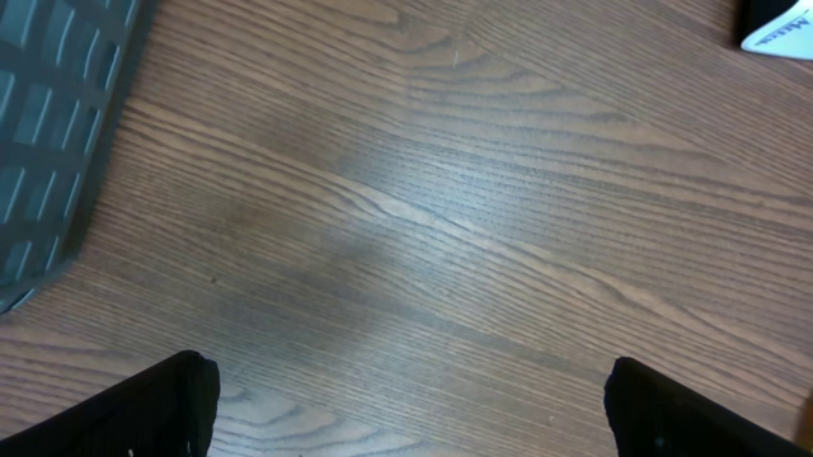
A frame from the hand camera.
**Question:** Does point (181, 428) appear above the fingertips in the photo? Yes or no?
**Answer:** No.

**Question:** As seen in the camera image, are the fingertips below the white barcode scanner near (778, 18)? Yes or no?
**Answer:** Yes.

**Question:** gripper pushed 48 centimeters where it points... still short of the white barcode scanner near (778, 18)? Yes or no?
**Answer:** No.

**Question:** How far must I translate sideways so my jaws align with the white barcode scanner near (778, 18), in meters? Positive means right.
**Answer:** 0.257

